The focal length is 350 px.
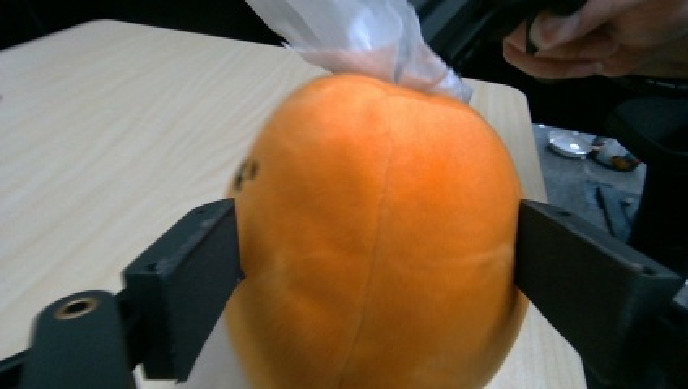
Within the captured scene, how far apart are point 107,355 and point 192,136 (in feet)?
0.930

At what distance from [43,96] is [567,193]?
5.006ft

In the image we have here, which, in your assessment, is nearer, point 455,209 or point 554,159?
point 455,209

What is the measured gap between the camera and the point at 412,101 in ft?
0.277

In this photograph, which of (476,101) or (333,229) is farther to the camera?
(476,101)

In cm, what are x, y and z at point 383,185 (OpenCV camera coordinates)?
(0.9, -0.2, 7.7)

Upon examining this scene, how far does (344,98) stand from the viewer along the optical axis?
0.082 metres

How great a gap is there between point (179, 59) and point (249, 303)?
1.374 ft

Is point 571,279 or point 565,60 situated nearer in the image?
point 571,279

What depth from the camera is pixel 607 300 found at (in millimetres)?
66

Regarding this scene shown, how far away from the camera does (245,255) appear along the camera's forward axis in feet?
0.295

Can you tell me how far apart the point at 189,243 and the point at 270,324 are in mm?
29

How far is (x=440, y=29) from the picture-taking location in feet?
0.377

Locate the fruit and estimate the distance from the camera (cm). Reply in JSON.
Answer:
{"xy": [378, 234], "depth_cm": 7.7}

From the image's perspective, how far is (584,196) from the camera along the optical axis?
4.382 feet

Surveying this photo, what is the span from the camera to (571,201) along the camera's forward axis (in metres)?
1.311

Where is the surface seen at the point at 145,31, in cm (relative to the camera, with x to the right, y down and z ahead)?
(-27.4, -22.6, 48.2)

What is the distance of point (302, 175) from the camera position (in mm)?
80
